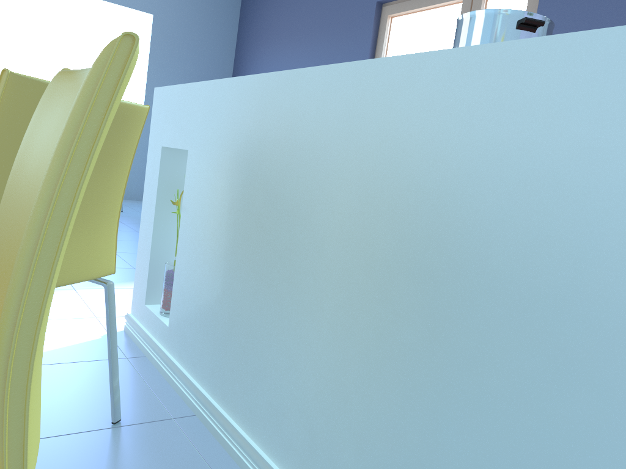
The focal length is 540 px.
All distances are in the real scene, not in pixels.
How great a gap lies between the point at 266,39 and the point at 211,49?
0.79 metres

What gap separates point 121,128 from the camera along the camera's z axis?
3.42 feet

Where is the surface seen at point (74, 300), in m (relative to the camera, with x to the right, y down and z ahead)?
(-0.90, 0.25, 2.05)

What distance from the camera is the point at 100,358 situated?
1.55 metres

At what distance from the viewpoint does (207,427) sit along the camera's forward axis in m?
1.24

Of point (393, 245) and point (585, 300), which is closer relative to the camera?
point (585, 300)

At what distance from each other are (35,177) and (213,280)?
2.44 feet

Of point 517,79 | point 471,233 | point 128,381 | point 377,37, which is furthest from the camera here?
point 377,37

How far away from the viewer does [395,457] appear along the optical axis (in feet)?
2.49

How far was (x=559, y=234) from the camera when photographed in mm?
576

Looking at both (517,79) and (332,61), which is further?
(332,61)

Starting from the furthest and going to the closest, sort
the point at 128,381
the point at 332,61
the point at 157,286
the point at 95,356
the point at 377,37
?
the point at 332,61
the point at 377,37
the point at 157,286
the point at 95,356
the point at 128,381

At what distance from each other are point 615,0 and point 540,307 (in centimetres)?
278

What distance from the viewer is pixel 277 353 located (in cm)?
103

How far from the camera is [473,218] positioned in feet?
2.20

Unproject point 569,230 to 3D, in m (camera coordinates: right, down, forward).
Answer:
(0.27, 0.00, 0.57)

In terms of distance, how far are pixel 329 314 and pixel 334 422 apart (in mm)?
173

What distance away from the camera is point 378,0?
422cm

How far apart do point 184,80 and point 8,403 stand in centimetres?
602

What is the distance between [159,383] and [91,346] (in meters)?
0.32

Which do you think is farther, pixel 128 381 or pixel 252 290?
pixel 128 381

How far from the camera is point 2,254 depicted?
24.1 inches

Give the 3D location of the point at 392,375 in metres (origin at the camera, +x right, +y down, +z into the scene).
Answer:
(0.11, 0.20, 0.77)
